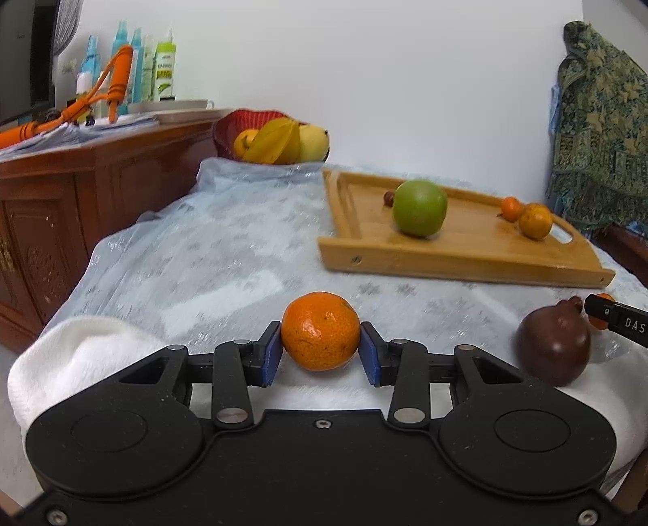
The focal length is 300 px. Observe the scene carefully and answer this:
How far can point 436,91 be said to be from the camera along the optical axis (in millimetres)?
654

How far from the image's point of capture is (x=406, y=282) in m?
0.244

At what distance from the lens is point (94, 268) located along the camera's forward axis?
0.237 meters

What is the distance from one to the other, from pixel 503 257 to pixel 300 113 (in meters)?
0.618

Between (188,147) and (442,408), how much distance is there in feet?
1.635

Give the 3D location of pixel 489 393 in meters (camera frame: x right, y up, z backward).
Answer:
(0.042, -0.035, -0.063)

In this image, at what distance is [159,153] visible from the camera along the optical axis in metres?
0.363

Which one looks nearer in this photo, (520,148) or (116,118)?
(116,118)

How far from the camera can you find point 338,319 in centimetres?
13.1

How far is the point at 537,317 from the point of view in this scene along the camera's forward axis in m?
0.172

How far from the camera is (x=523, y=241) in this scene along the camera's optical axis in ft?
1.105

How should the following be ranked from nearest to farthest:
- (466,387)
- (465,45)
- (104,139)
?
(466,387) → (104,139) → (465,45)

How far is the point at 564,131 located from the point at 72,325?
105.6cm

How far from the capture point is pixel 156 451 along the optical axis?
0.043 meters

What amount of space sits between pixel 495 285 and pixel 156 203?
43.7 centimetres

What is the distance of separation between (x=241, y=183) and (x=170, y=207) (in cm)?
10.9

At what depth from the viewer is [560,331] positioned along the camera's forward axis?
151 millimetres

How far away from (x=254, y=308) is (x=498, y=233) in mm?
317

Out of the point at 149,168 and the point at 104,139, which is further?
the point at 149,168

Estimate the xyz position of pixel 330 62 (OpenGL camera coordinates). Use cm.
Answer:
(1.9, 47.2, -63.5)

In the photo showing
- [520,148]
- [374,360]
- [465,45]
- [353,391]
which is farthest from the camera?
[520,148]

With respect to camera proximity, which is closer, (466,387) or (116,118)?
(466,387)

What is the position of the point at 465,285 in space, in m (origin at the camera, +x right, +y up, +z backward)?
(0.128, -0.027, -0.249)
